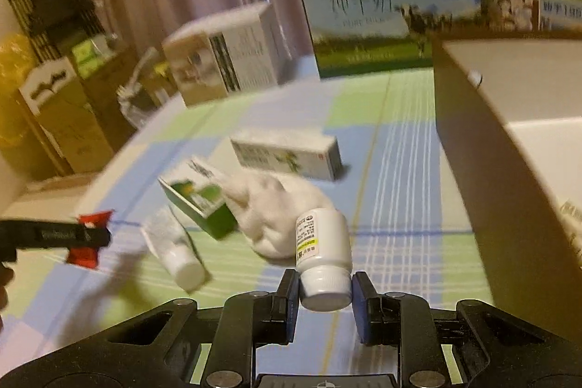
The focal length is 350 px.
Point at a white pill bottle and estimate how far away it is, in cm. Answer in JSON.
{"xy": [322, 242], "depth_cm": 13.7}
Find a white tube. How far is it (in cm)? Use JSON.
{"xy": [178, 247], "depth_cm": 28.8}
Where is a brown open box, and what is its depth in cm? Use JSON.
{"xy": [489, 163], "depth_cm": 19.8}
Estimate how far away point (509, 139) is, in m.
0.15
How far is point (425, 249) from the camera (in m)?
0.27
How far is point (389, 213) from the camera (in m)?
0.30
